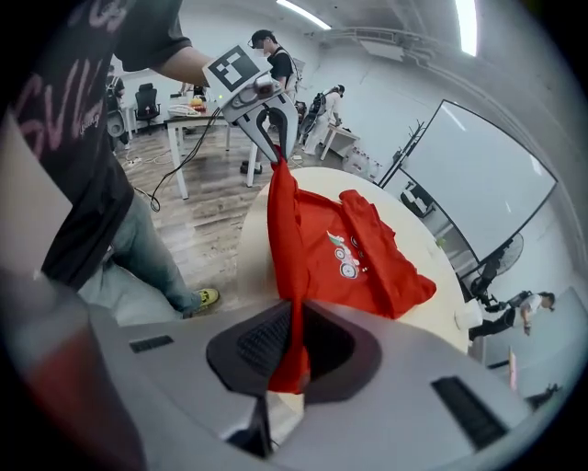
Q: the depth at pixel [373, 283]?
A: About 0.26 m
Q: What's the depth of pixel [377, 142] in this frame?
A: About 2.58 m
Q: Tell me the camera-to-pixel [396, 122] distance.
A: About 2.10 m
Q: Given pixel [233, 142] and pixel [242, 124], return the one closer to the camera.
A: Pixel [242, 124]
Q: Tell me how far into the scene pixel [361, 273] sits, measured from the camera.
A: About 0.28 m
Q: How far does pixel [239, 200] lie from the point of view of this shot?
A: About 1.33 m
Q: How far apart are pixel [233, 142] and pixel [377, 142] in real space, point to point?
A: About 3.05 m
